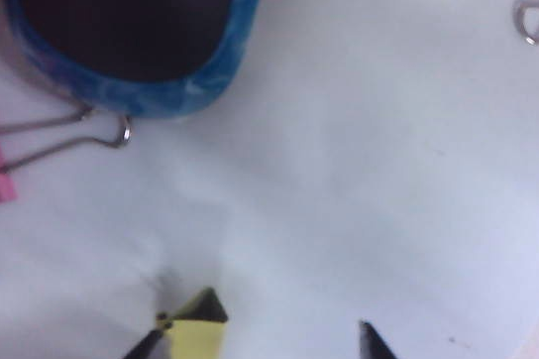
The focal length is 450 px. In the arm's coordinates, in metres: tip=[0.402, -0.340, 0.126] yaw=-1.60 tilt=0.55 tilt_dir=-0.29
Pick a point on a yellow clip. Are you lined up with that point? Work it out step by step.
Yellow clip: at (195, 341)
Where the gripper would land: (253, 289)
Error right in the image ~ -0.015 m
Error up in the image ~ -0.005 m
Image right, in the arm's axes = (cos(yaw), sin(yaw)) = (cos(-1.60), sin(-1.60)) = (-0.029, -1.000)
Image up, in the arm's axes = (-sin(yaw), cos(yaw)) = (1.000, -0.029)
Move = error right * image right + error up * image up = -0.015 * (-0.029, -1.000) + (-0.005) * (1.000, -0.029) = (-0.005, 0.015) m
Goal = tip + move = (0.402, -0.340) + (-0.005, 0.015) = (0.397, -0.325) m
Length of the move = sqrt((-0.005)**2 + 0.015**2) = 0.016 m
Lined up (within 0.02 m)? 0.016 < 0.02, so yes
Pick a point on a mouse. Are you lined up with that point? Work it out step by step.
Mouse: at (130, 9)
Where the gripper would land: (253, 289)
Error right in the image ~ -0.029 m
Error up in the image ~ 0.068 m
Image right, in the arm's axes = (cos(yaw), sin(yaw)) = (cos(-1.60), sin(-1.60)) = (-0.029, -1.000)
Image up, in the arm's axes = (-sin(yaw), cos(yaw)) = (1.000, -0.029)
Move = error right * image right + error up * image up = -0.029 * (-0.029, -1.000) + 0.068 * (1.000, -0.029) = (0.069, 0.027) m
Goal = tip + move = (0.402, -0.340) + (0.069, 0.027) = (0.471, -0.313) m
Length of the move = sqrt(0.069**2 + 0.027**2) = 0.074 m
Lined up (within 0.02 m)? 0.074 >= 0.02, so no
